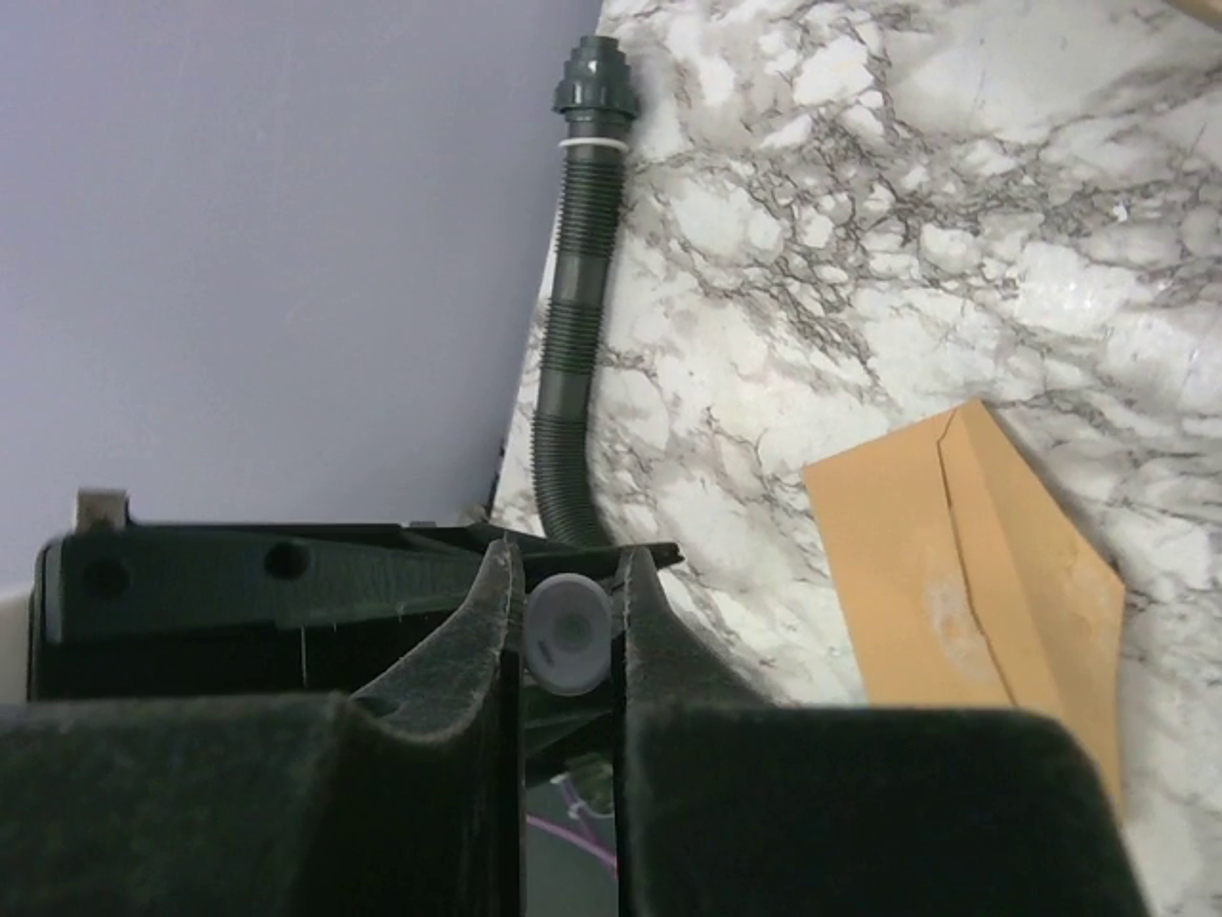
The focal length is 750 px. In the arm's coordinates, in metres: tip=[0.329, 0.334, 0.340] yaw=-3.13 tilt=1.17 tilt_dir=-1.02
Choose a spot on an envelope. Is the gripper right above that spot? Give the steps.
Envelope: at (978, 600)
Where the gripper would land: (1129, 513)
Error right in the image ~ -0.075 m
Error up in the image ~ -0.048 m
Image right, in the arm's axes = (cos(yaw), sin(yaw)) = (cos(-3.13), sin(-3.13)) = (-1.000, -0.012)
Image up, in the arm's axes = (-sin(yaw), cos(yaw)) = (0.012, -1.000)
Move = error right * image right + error up * image up = -0.075 * (-1.000, -0.012) + (-0.048) * (0.012, -1.000) = (0.074, 0.049) m
Target = tip + move = (0.329, 0.334) + (0.074, 0.049) = (0.403, 0.383) m
Distance to move = sqrt(0.074**2 + 0.049**2) = 0.089 m
Lined up (within 0.02 m)? 0.089 >= 0.02, so no
